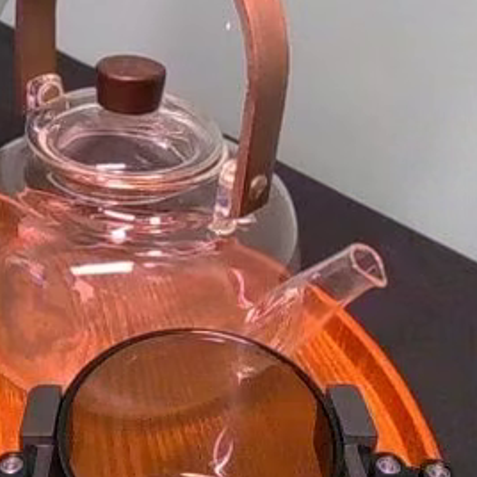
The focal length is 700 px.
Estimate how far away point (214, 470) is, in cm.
20.1
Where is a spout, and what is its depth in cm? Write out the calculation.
Position in the image: (294, 312)
Edge pixels: (298, 274), (329, 317)
Apparent span = sqrt((329 - 298)**2 + (317 - 274)**2) = 53 px
True span ~ 1.9 cm
Distance = focal length * true span / apparent span = 700 * 1.9 / 53 = 25.1 cm
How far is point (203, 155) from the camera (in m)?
0.268
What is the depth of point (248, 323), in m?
0.254
